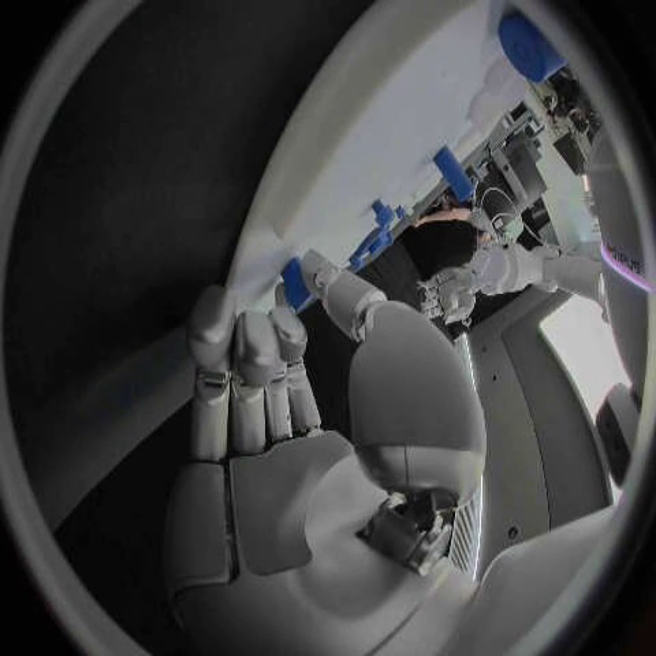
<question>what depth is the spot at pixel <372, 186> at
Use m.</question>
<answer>0.084 meters</answer>
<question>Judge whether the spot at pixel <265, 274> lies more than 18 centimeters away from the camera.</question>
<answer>No</answer>
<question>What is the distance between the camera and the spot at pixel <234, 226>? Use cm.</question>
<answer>6.9 centimeters</answer>
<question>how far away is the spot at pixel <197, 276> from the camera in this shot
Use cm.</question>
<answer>7.3 centimeters</answer>
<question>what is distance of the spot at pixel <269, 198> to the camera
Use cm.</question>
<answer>6.1 centimeters</answer>
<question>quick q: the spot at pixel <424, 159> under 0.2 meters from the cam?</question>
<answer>Yes</answer>
